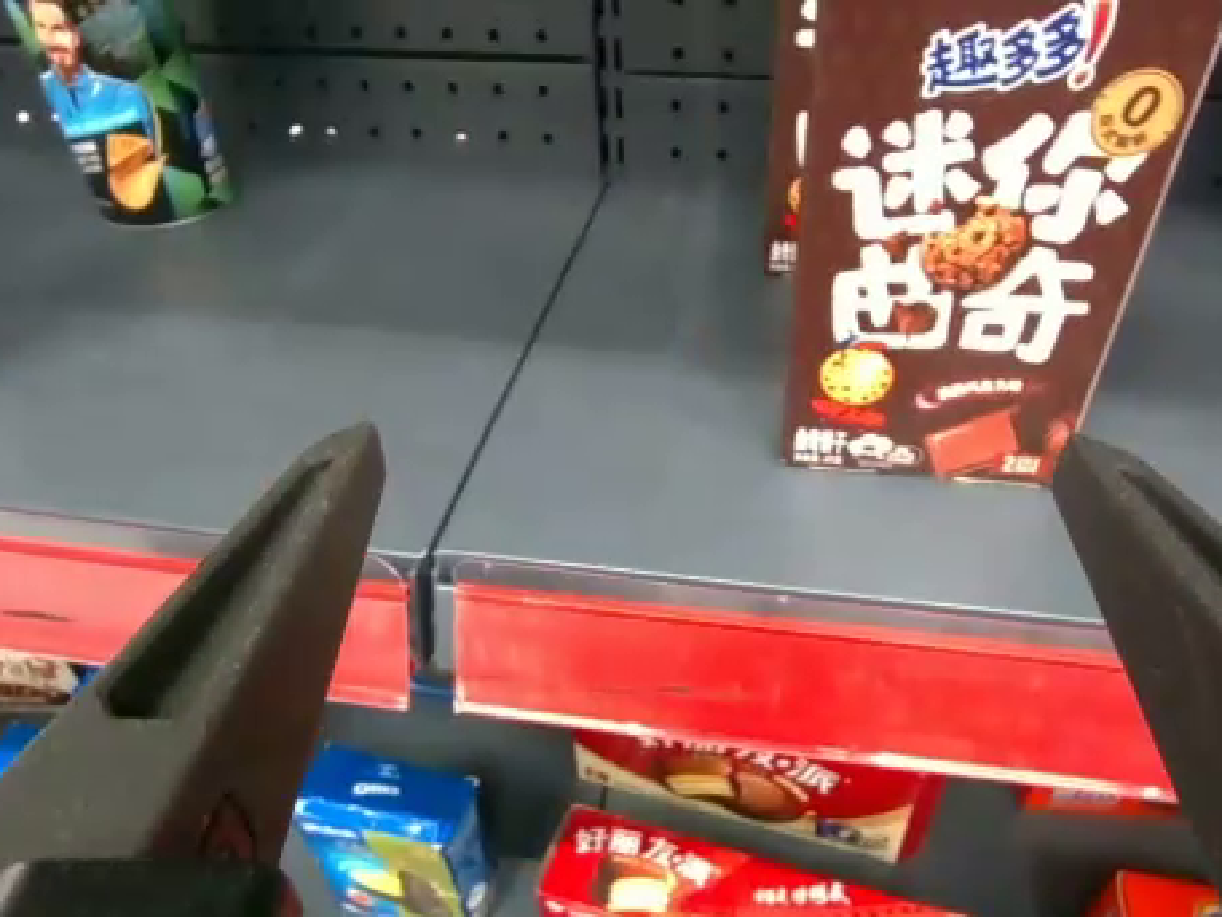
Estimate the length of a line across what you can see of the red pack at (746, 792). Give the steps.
Actual span: about 24.2 cm
Endpoints: (580, 768), (927, 820)
Span in the image = sqrt((927 - 580)^2 + (820 - 768)^2) = 351 px
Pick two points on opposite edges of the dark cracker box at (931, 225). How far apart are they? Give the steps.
Actual span: about 8.7 cm
Endpoints: (807, 215), (1143, 244)
Span in the image = sqrt((1143 - 807)^2 + (244 - 215)^2) = 337 px
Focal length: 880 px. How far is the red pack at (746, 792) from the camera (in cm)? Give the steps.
Depth = focal length * actual span / span in the image = 880 * 24.2 / 351 = 60.7 cm
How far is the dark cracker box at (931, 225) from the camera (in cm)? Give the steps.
Depth = focal length * actual span / span in the image = 880 * 8.7 / 337 = 22.7 cm
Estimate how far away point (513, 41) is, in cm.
43.6
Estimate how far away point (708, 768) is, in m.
0.594
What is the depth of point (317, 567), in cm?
9.9
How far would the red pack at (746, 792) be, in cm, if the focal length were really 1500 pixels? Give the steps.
Depth = focal length * actual span / span in the image = 1500 * 24.2 / 351 = 103.4 cm
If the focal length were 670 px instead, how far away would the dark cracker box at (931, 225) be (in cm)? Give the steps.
Depth = focal length * actual span / span in the image = 670 * 8.7 / 337 = 17.3 cm
